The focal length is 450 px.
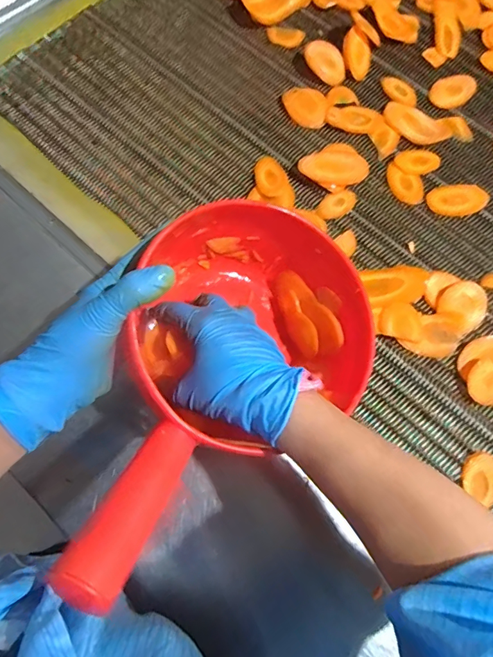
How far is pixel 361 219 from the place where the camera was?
55.6 cm

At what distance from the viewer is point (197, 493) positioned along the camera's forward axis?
40.2 cm

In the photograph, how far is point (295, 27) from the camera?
0.654 meters

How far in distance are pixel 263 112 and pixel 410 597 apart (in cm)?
58.0

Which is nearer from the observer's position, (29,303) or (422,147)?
(29,303)

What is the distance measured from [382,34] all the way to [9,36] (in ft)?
1.728

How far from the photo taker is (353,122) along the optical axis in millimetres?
594

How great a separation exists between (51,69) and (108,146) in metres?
0.158

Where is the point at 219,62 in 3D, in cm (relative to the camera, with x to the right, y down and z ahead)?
(-3.8, -37.4, 62.9)

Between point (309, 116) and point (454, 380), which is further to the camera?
point (309, 116)

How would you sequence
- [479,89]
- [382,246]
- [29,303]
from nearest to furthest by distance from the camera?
[29,303]
[382,246]
[479,89]

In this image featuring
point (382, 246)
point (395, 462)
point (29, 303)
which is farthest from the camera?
point (382, 246)

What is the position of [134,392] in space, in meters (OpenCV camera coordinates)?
(-0.109, 0.062, 0.436)

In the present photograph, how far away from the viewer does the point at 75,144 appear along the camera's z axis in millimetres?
590

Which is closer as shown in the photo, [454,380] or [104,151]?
[454,380]

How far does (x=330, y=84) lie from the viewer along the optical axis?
62.4cm

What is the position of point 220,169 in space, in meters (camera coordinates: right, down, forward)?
(-0.034, -0.207, 0.581)

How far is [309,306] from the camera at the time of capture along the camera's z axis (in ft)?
1.384

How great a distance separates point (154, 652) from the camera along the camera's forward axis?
0.245m

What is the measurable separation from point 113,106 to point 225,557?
57.5 centimetres

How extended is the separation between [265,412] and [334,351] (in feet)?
0.469

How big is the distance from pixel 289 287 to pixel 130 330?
0.600ft

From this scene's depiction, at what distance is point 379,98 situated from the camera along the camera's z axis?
2.011 ft
